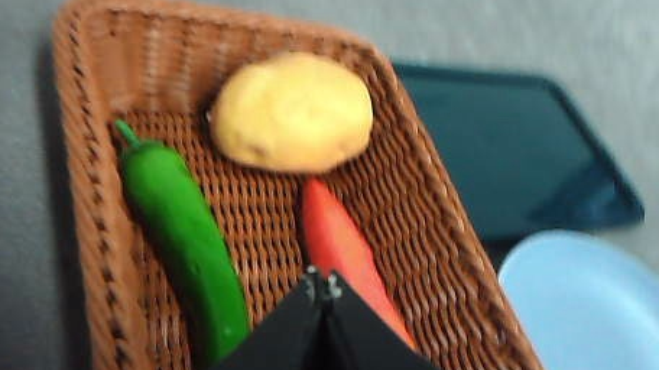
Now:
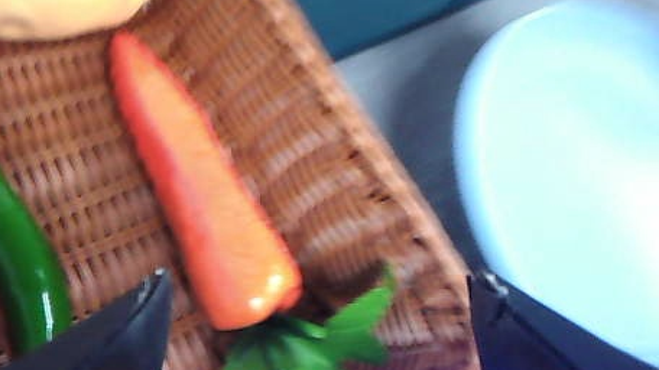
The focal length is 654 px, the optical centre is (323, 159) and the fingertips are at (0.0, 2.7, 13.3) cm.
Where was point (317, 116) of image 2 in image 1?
[464, 273]
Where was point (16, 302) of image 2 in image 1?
[217, 349]
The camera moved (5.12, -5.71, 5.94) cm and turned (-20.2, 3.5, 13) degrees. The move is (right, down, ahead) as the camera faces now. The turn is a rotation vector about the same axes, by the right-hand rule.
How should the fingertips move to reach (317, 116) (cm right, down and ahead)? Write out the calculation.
Match in image 1: (464, 273)
Lens distortion: small
Without the rotation = (464, 273) rotated by (20.2, -3.5, -13) degrees = (419, 12)
Disparity in y = 12 - 116 = -104 px
Pixels from centre = 12 - 159 = -147 px
Depth = (focal length · move down - pixels from centre · move ahead) / disparity = (654 · (-5.71) - (-147) · 5.94) / (-104) = (-3734.34 - (-873.18)) / (-104) = -2861.16 / (-104) = 27.5 cm
Right of the camera = (x - centre x) · depth / focal length = (317 - 323) · 27.5 / 654 = -0.3 cm
Down from the camera = (y - centre y) · depth / focal length = (116 - 159) · 27.5 / 654 = -1.8 cm
Offset = (right, down, depth) - fingertips = (-0.3, -1.8, 27.5) - (0.0, 2.7, 13.3) = (-0.3, -4.5, 14.2) cm
Between the fingers? no
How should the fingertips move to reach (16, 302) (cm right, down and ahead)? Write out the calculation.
Match in image 1: (217, 349)
Lens distortion: small
Without the rotation = (217, 349) rotated by (20.2, -3.5, -13) degrees = (199, 138)
Disparity in x = 199 - 16 = 183 px
Pixels from centre = 199 - 323 = -124 px
Depth = (focal length · move right - pixels from centre · move ahead) / disparity = (654 · 5.12 - (-124) · 5.94) / 183 = (3348.48 - (-736.56)) / 183 = 4085.04 / 183 = 22.3 cm
Right of the camera = (x - centre x) · depth / focal length = (16 - 323) · 22.3 / 654 = -10.5 cm
Down from the camera = (y - centre y) · depth / focal length = (302 - 159) · 22.3 / 654 = 4.9 cm
Offset = (right, down, depth) - fingertips = (-10.5, 4.9, 22.3) - (0.0, 2.7, 13.3) = (-10.5, 2.2, 9.0) cm
Between the fingers? no
